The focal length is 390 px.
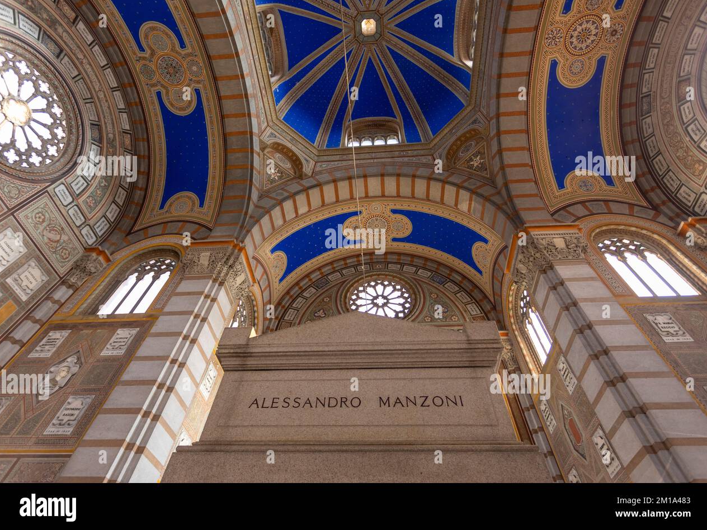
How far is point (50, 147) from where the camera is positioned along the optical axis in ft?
26.6

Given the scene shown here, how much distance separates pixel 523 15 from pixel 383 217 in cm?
583

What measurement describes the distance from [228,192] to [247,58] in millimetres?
3355

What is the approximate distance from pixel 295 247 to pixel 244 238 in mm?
2470

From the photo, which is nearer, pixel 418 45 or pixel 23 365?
pixel 23 365

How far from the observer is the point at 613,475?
549cm

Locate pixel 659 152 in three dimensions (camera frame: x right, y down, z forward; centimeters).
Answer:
(686, -252, 878)

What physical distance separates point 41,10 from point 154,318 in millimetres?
6560

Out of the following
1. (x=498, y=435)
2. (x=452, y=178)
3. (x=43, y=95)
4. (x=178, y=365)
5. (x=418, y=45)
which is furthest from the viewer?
(x=418, y=45)

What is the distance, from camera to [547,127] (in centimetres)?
943

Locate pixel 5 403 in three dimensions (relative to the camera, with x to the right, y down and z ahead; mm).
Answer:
(-5291, 2105, 5980)

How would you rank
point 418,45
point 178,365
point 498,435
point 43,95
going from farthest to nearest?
1. point 418,45
2. point 43,95
3. point 178,365
4. point 498,435

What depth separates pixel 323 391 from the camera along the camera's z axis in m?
2.95

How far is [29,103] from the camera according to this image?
7.82 meters

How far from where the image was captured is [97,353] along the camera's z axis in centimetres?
687

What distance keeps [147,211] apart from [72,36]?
12.9 ft

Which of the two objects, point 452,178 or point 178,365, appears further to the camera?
point 452,178

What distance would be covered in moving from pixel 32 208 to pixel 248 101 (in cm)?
519

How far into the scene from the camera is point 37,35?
7.84 meters

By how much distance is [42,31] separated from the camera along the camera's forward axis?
26.0 feet

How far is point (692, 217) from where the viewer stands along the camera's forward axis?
7.92 metres

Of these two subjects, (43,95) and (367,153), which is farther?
(367,153)

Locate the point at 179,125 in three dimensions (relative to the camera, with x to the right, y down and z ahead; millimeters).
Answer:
(-4389, -3525, 9939)
